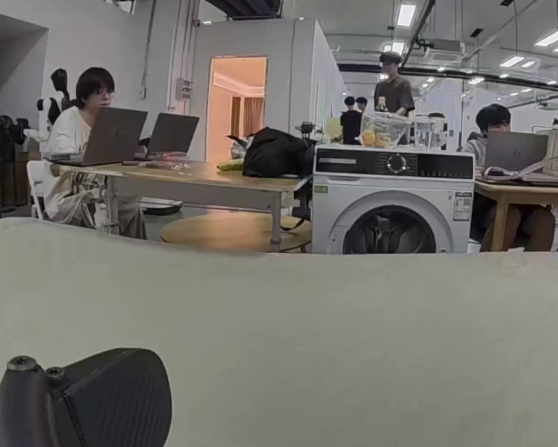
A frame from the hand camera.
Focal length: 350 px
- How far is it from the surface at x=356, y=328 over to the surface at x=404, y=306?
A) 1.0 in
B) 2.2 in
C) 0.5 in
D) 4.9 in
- D
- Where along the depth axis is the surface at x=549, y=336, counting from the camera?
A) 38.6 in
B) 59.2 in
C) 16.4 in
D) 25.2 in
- C
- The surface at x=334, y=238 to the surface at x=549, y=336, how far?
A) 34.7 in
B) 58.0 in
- A
